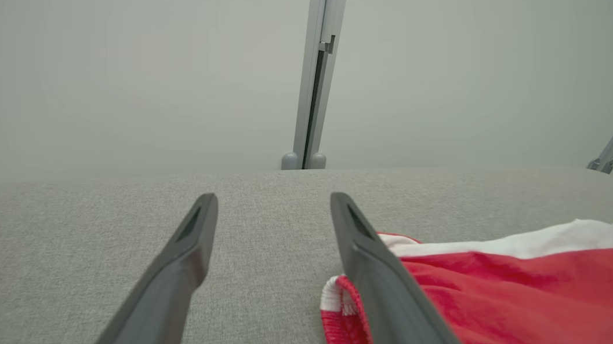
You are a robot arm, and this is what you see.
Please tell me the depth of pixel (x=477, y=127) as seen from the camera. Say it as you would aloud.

Eight hundred three millimetres.

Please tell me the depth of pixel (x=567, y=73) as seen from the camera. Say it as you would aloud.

Seven hundred eighty-three millimetres.

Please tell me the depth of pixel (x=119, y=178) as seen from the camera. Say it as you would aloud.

Three hundred eight millimetres.

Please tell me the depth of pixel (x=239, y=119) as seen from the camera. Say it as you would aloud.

Six hundred twenty-eight millimetres.

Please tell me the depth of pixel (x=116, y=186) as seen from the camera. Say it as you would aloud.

Two hundred ninety-three millimetres.

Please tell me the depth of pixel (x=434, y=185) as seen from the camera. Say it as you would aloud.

Three hundred seventy-five millimetres.

